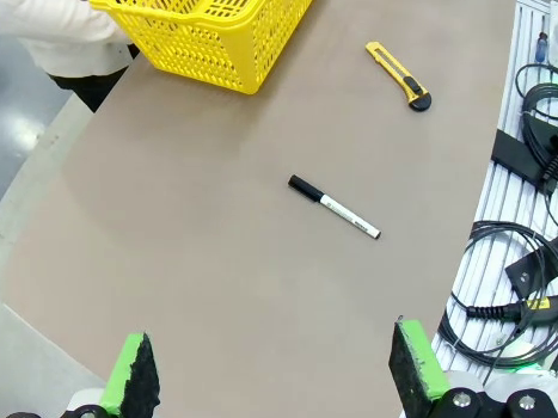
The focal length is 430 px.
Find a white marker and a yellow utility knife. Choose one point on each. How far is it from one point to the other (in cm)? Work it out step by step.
White marker: at (298, 183), depth ~ 55.8 cm
Yellow utility knife: at (419, 99), depth ~ 57.9 cm
Gap across the image ~ 21.8 cm
Depth gap = 57.9 - 55.8 = 2.1 cm
Distance = sqrt(gap across the image**2 + depth gap**2) = sqrt(21.8**2 + 2.1**2) = 21.9 cm
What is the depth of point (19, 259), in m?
0.592
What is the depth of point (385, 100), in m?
0.600
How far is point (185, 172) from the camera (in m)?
0.602
